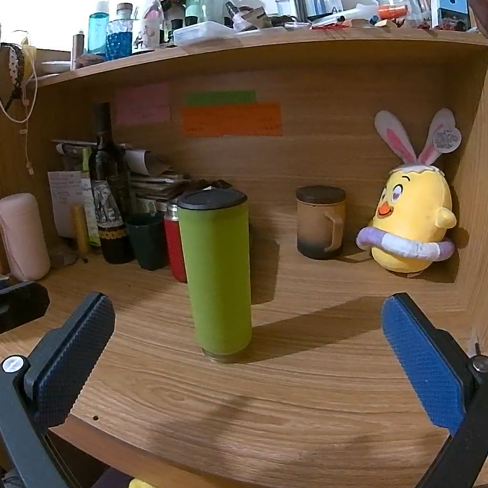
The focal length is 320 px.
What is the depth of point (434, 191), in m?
0.409
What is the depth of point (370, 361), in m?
0.298
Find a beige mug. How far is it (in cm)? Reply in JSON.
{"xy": [320, 206], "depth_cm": 51.7}
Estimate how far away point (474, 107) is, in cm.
34.9
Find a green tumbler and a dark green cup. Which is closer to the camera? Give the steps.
Green tumbler: pixel (211, 215), depth ≈ 26.2 cm
Dark green cup: pixel (146, 229), depth ≈ 49.7 cm
Compare the depths: 26.2 < 49.7
Closer: green tumbler
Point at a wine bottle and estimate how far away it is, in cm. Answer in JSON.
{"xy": [106, 164], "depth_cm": 50.9}
